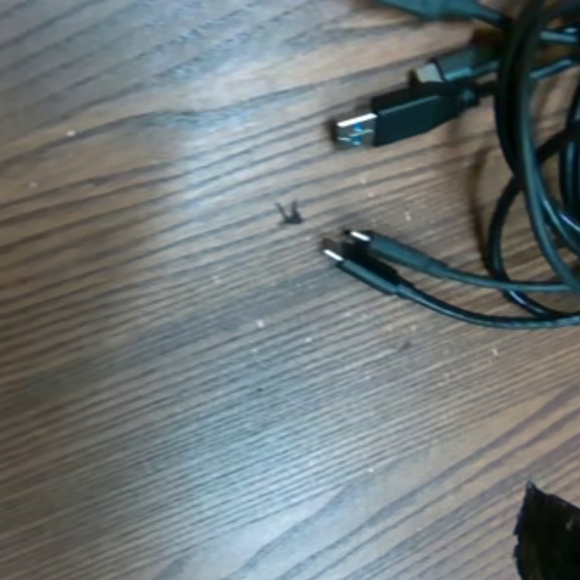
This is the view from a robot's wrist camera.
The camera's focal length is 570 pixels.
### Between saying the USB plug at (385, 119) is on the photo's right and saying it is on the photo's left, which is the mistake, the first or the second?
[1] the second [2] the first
1

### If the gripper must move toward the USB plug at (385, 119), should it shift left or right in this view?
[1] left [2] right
2

